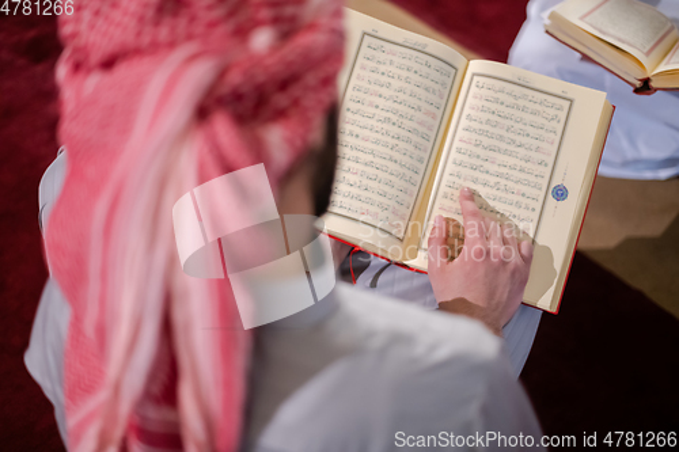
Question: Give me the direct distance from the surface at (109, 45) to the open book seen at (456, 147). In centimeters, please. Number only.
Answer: 35.8

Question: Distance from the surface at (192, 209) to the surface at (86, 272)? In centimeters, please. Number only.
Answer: 6.6

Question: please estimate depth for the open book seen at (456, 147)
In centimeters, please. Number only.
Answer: 50.7

